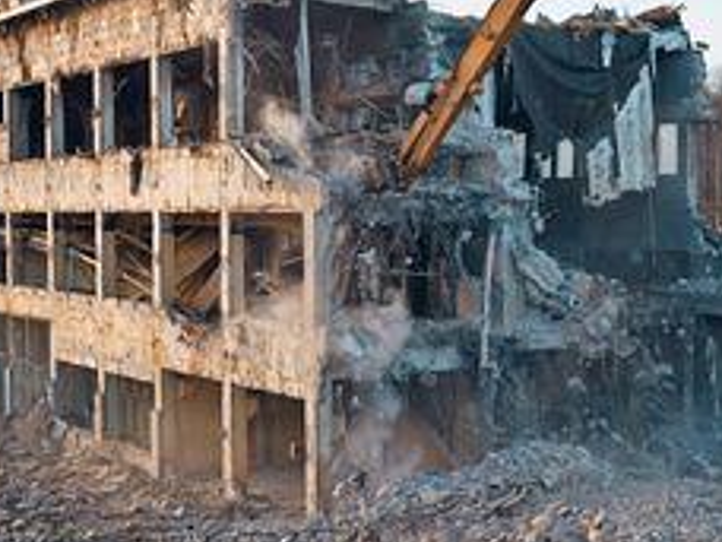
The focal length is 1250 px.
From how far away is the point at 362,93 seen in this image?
1728 centimetres

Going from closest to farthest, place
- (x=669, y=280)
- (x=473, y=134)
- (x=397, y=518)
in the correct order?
(x=397, y=518) → (x=473, y=134) → (x=669, y=280)

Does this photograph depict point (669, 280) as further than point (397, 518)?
Yes

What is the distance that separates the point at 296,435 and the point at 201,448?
1679mm

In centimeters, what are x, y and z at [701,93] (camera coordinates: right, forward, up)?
(561, 2123, 295)

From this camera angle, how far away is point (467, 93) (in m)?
15.2

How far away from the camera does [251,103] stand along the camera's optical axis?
1732cm

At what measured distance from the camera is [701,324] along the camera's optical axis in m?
19.9

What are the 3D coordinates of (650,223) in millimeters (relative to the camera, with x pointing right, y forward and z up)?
(4807, 21336, 799)

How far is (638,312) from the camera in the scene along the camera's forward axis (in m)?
18.6

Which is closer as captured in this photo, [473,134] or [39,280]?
[473,134]

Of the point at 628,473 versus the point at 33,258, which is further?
the point at 33,258

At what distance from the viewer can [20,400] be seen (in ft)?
78.4

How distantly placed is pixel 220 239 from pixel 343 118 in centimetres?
270

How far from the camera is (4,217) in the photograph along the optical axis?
970 inches

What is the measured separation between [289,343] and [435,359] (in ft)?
6.16

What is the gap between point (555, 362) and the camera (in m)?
17.5

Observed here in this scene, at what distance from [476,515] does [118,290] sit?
8990 millimetres

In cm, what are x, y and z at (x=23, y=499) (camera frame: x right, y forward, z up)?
(-500, 1816, -338)

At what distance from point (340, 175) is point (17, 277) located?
34.7ft

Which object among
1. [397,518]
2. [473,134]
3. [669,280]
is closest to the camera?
[397,518]

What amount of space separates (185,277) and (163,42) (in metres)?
3.59

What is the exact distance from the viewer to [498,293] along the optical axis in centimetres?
1675
